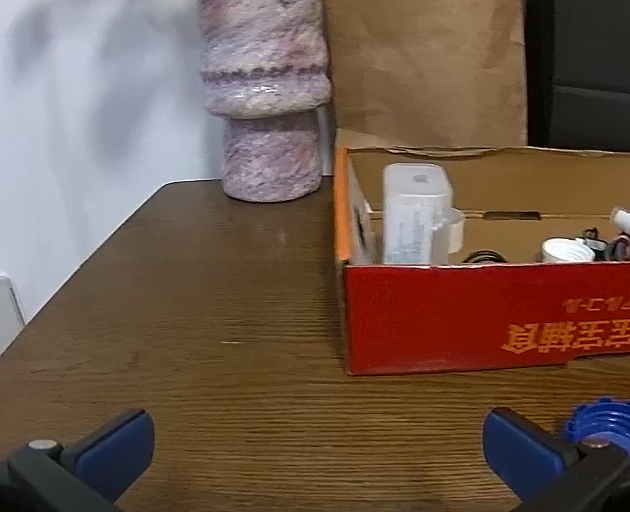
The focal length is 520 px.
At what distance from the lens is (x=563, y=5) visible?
0.406 m

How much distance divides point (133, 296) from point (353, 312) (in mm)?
197

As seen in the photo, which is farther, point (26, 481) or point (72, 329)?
point (72, 329)

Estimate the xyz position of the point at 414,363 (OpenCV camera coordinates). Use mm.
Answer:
(54, 58, 274)

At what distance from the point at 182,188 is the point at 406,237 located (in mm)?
368

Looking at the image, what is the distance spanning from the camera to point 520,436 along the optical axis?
11.0cm

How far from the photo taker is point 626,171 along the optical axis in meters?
0.438

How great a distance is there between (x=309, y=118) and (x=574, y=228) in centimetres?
28.5

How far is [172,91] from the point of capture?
1.988 ft

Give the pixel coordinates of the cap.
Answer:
[617, 436]

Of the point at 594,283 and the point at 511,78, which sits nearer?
the point at 594,283

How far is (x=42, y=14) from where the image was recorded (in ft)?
1.870

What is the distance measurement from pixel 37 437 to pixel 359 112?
0.436 metres

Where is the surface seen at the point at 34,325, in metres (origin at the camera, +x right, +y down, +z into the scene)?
(-0.212, 0.050, 0.347)

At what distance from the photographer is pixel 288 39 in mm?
454

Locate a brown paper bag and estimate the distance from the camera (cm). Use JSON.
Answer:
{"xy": [424, 45], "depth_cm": 48.7}

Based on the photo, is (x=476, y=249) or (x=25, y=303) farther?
(x=25, y=303)

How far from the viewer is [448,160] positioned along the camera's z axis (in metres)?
0.450

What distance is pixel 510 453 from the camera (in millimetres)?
113
